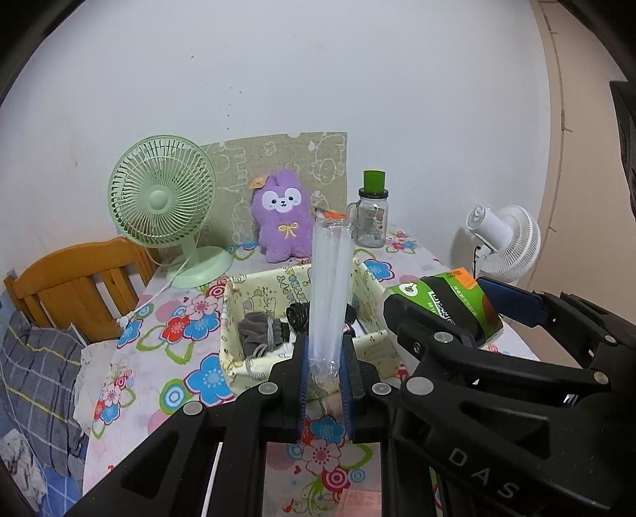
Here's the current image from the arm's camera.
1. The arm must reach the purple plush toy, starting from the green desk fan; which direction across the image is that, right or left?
Right
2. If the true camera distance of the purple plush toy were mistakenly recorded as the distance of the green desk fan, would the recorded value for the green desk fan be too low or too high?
Too high
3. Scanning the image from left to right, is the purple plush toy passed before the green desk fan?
No
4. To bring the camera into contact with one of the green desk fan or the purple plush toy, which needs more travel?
The purple plush toy
